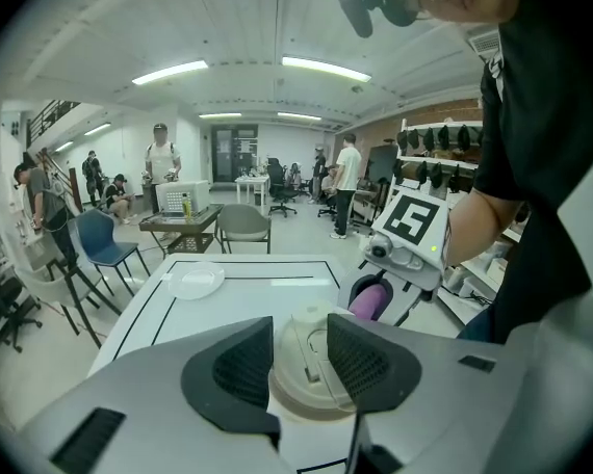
Of the spot at column 389, row 352 and the spot at column 428, row 181, which has the smaller depth?
Answer: the spot at column 389, row 352
camera to the cloth at pixel column 366, row 299 distance pls
Answer: 0.17 m
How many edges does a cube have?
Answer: Twelve edges.
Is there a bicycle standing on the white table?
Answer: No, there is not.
Any idea how far the spot at column 249, row 113 is from the cloth at pixel column 366, row 299?
Answer: 5.96 m
How far is the spot at column 182, row 273 from me, looking through this camera?
Answer: 0.40 m
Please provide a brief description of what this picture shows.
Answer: A gripper holds a pale, round lidded object over a white table with a plate on it, while several people stand or sit in a bright workshop-like room.
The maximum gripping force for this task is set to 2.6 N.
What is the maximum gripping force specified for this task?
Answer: The maximum gripping force is 2.6 N.
